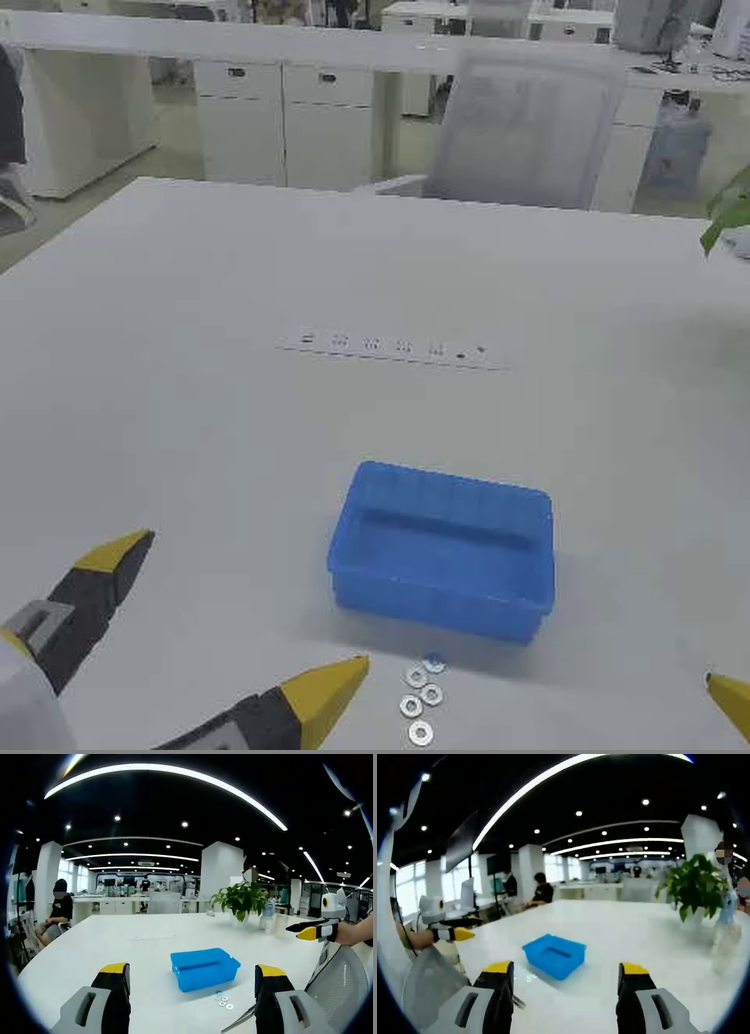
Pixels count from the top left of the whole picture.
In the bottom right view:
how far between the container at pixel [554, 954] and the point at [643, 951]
roughly 29.7 centimetres

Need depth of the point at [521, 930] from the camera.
roughly 56.0 centimetres

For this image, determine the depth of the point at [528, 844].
roughly 361.4 centimetres

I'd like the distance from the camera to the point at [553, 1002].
roughly 19.6 centimetres

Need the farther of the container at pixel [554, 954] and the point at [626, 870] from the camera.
the point at [626, 870]

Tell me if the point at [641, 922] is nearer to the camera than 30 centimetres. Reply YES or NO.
NO

